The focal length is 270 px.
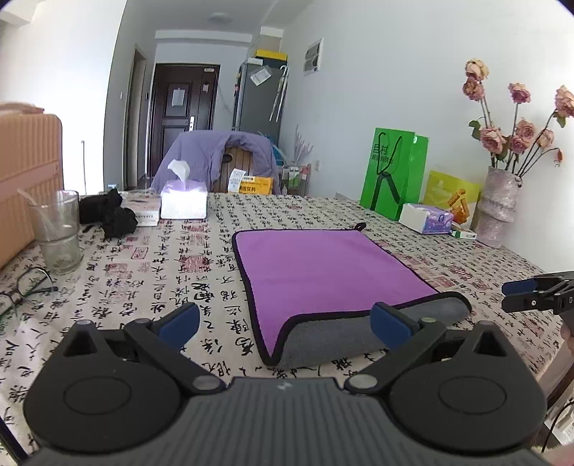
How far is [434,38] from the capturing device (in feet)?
2.689

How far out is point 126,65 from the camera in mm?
2237

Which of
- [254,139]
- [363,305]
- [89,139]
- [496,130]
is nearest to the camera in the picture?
[363,305]

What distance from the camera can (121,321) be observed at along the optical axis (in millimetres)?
235

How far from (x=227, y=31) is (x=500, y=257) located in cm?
473.2

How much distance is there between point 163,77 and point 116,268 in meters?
4.799

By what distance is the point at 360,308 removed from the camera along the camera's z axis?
31.8 cm

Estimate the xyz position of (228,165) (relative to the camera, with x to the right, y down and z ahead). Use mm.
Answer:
(-255, -327, 1146)

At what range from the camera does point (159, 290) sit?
29.9 centimetres

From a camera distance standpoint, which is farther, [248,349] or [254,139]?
[254,139]

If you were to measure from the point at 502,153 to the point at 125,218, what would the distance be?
92.6 cm

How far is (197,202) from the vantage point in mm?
531

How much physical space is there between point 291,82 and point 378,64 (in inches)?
66.67

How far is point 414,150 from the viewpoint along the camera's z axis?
67.0 cm

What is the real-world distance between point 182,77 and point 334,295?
488.0 centimetres

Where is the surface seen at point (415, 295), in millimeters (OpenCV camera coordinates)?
(190, 83, 354)

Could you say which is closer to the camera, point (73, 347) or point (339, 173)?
point (73, 347)

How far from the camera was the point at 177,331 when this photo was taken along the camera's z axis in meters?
0.106

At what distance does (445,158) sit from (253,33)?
4.142 m

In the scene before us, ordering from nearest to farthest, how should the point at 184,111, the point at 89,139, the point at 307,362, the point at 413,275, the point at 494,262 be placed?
the point at 307,362 → the point at 413,275 → the point at 494,262 → the point at 89,139 → the point at 184,111

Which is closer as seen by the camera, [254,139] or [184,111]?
[254,139]

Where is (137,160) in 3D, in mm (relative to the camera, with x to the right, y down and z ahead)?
(-2304, -1219, 3607)

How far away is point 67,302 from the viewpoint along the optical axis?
9.21 inches
